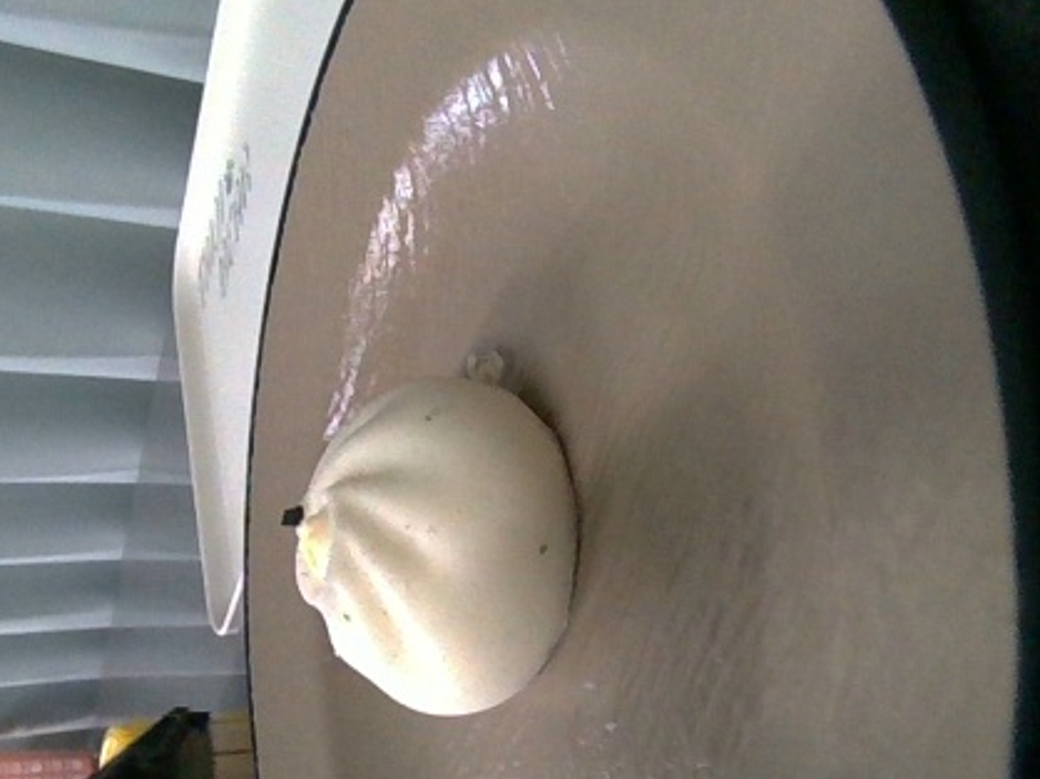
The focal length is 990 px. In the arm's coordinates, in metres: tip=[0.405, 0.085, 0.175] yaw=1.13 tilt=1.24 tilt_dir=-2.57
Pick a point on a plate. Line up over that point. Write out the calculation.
Plate: at (643, 155)
Going straight down, the gripper lands at: (775, 721)
Gap right in the image ~ -0.027 m
Gap up in the image ~ 0.073 m
Image right, in the arm's axes = (cos(yaw), sin(yaw)) = (cos(1.13), sin(1.13)) = (0.427, 0.904)
Image up, in the arm's axes = (-sin(yaw), cos(yaw)) = (-0.904, 0.427)
Move = gap right * image right + gap up * image up = -0.027 * (0.427, 0.904) + 0.073 * (-0.904, 0.427) = (-0.078, 0.007) m
New position = tip + move = (0.405, 0.085) + (-0.078, 0.007) = (0.327, 0.092) m
Length of the move = sqrt((-0.078)**2 + 0.007**2) = 0.078 m
Lined up to begin with (within 0.02 m)? 0.078 >= 0.02, so no
